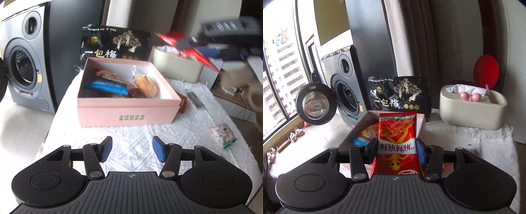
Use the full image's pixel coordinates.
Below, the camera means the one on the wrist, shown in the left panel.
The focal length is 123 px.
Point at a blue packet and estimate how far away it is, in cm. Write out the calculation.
Location: (106, 86)
Opposite edges: (90, 82), (127, 89)
Size in pixels = √((127 − 90)² + (89 − 82)²) = 38 px
Physical size ≈ 7.9 cm
Depth = focal length × physical size ÷ size in pixels = 123 × 7.9 ÷ 38 = 25.6 cm
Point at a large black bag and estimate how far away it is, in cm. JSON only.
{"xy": [115, 44], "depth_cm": 37.6}
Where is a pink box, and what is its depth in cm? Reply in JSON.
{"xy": [126, 113], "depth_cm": 22.0}
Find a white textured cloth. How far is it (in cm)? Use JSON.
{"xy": [131, 148], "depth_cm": 20.9}
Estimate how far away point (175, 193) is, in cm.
4.4
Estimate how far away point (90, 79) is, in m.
0.26
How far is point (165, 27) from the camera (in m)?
0.70
